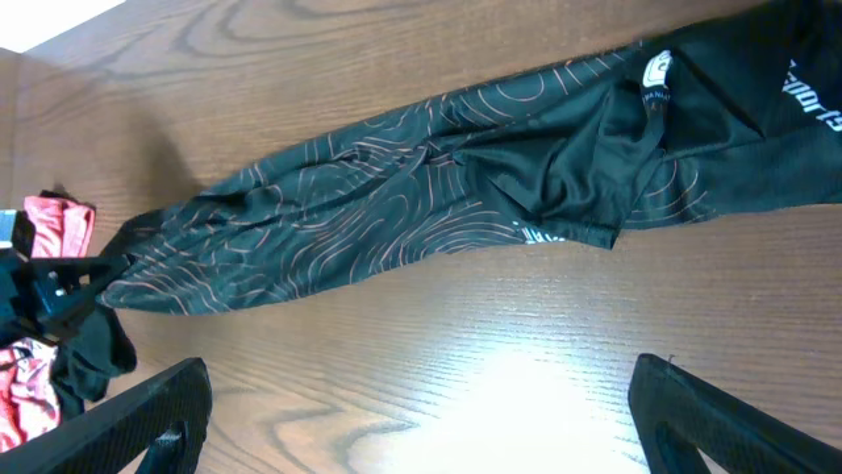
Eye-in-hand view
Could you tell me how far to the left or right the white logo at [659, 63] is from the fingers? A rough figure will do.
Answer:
6 in to the right
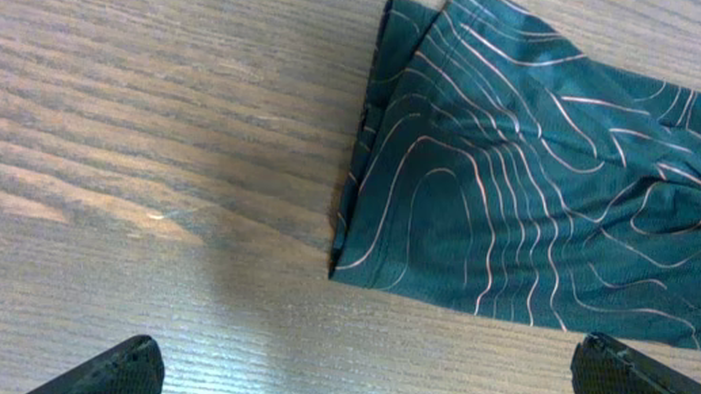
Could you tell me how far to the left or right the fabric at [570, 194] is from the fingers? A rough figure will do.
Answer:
4 in to the right
